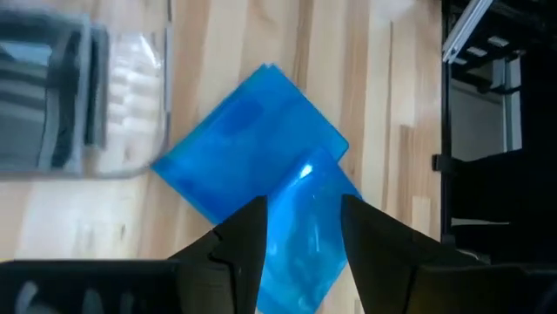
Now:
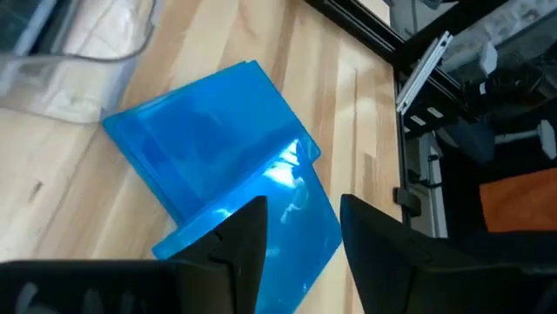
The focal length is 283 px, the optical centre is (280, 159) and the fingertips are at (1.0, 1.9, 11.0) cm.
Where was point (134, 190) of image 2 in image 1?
[189, 216]
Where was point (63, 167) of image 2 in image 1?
[135, 210]
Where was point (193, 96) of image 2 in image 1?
[220, 125]
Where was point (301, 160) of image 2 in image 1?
[326, 164]
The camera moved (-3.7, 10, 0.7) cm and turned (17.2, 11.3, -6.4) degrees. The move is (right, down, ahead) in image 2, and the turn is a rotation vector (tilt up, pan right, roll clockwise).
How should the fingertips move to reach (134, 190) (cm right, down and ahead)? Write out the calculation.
Match in image 1: (189, 216)
Lens distortion: small
Without the rotation = (189, 216) rotated by (-17.2, -11.3, 6.4) degrees = (94, 307)
Shift in y = 307 − 190 = 117 px
Pixels from centre = 307 − 159 = 148 px
Depth = (focal length × move down − pixels from centre × move ahead) ÷ shift = (283 × 10 − 148 × 0.7) ÷ 117 = (2830 − 103.6) ÷ 117 = 2726.4 ÷ 117 = 23.3 cm
Right of the camera = (x − centre x) × depth ÷ focal length = (134 − 280) × 23.3 ÷ 283 = -12.0 cm
Down from the camera = (y − centre y) × depth ÷ focal length = (190 − 159) × 23.3 ÷ 283 = 2.6 cm
Offset = (right, down, depth) − fingertips = (-12.0, 2.6, 23.3) − (1.0, 1.9, 11.0) = (-13.0, 0.7, 12.3) cm
If I closed now, would that point be between the fingertips? no
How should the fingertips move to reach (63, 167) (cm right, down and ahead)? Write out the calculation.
Match in image 1: (135, 210)
Lens distortion: small
Without the rotation = (135, 210) rotated by (-17.2, -11.3, 6.4) degrees = (21, 296)
Shift in y = 296 − 167 = 129 px
Pixels from centre = 296 − 159 = 137 px
Depth = (focal length × move down − pixels from centre × move ahead) ÷ shift = (283 × 10 − 137 × 0.7) ÷ 129 = (2830 − 95.9) ÷ 129 = 2734.1 ÷ 129 = 21.2 cm
Right of the camera ≈ -16.5 cm
Down from the camera ≈ 0.6 cm
Offset = (right, down, depth) − fingertips = (-16.5, 0.6, 21.2) − (1.0, 1.9, 11.0) = (-17.5, -1.3, 10.2) cm
If I closed now, would that point be between the fingertips? no
